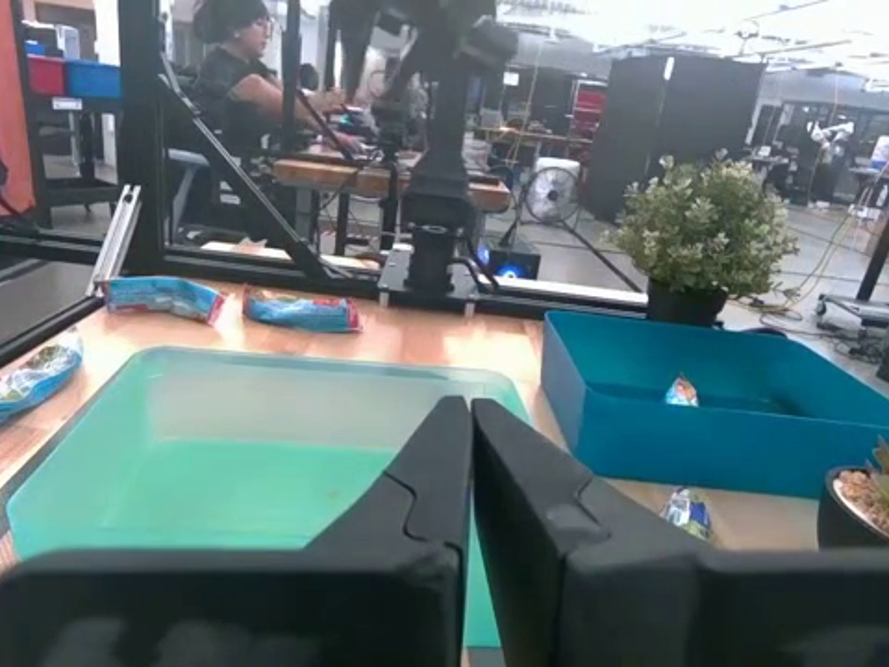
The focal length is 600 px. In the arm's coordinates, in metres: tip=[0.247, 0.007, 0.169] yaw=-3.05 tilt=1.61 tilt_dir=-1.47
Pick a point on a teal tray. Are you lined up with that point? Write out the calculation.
Teal tray: pixel (226, 445)
Going straight down, the gripper lands: below the picture
Error right in the picture ≈ -0.129 m
Error up in the picture ≈ 0.282 m
Picture right, in the arm's axes = (cos(yaw), sin(yaw)) = (cos(-3.05), sin(-3.05)) = (-0.996, -0.091)
Picture up, in the arm's axes = (-sin(yaw), cos(yaw)) = (0.091, -0.996)
Move = error right × picture right + error up × picture up = -0.129 × (-0.996, -0.091) + 0.282 × (0.091, -0.996) = (0.154, -0.269) m
New position = tip + move = (0.247, 0.007) + (0.154, -0.269) = (0.401, -0.262) m
Length of the move = √(0.154² + (-0.269)²) = 0.310 m
Lined up (within 0.02 m)? 0.310 ≥ 0.02, so no
